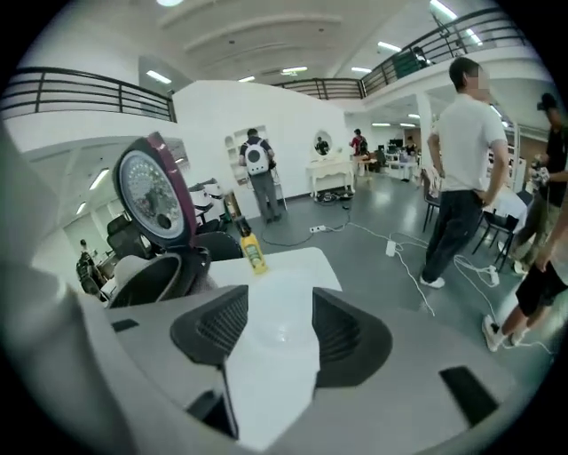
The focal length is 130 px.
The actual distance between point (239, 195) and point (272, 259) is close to 256.2 centimetres.
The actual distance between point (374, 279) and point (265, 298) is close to 112.7 centimetres.
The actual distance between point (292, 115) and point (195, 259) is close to 339.8 centimetres.
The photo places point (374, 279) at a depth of 100.4 centimetres.
